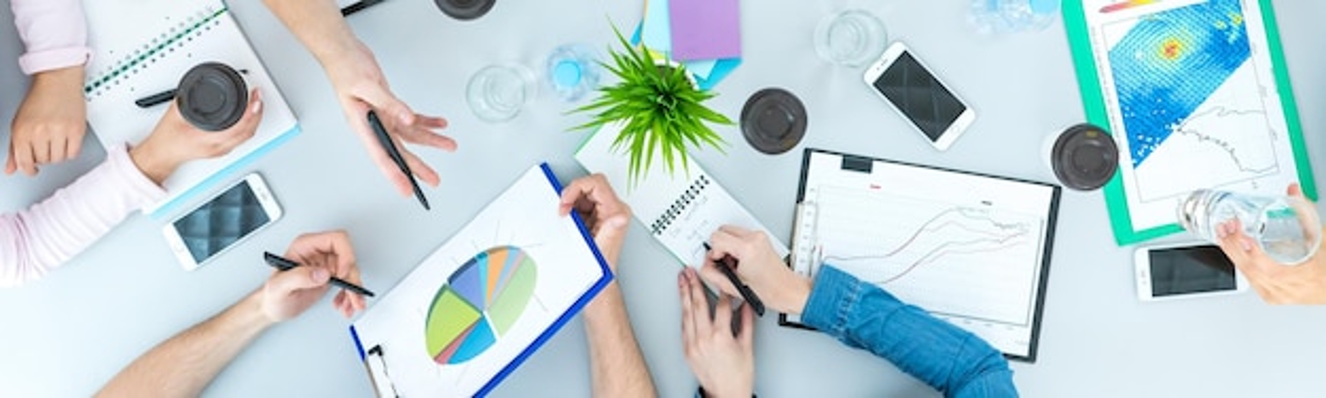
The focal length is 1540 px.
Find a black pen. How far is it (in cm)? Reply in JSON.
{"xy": [291, 265], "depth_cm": 182.0}
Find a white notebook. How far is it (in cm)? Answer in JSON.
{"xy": [672, 200], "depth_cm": 188.1}
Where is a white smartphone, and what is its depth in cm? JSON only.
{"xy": [221, 223], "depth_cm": 186.9}
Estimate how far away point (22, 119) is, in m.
1.850
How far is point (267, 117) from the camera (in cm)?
185.9
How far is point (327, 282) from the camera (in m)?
1.818
